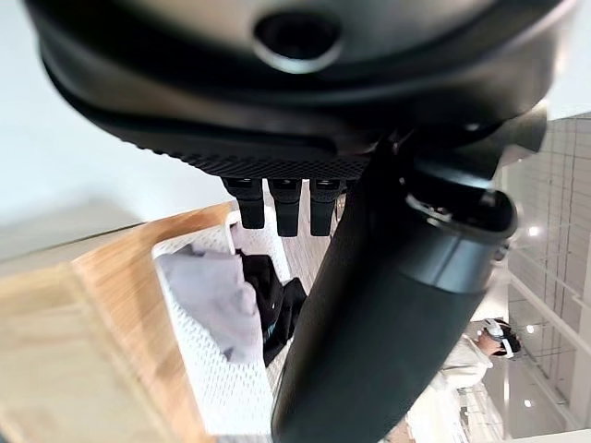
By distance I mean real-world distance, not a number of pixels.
Pixel (181, 382) lies at a distance from pixel (475, 100) of about 50.2cm.
distance from pixel (357, 156) to pixel (46, 353) is roughly 53.9cm
In this image, the depth of pixel (171, 317) is roughly 40.6cm.
In the real scene, pixel (51, 324) and pixel (268, 149) are separated by 47.4cm, point to point.
Of pixel (46, 353) and pixel (268, 149), the one nearer the lens is pixel (268, 149).
Pixel (475, 100) lies at roughly 4.8cm from the camera.
Of the pair pixel (357, 156) and pixel (181, 382), the one farther out is pixel (181, 382).
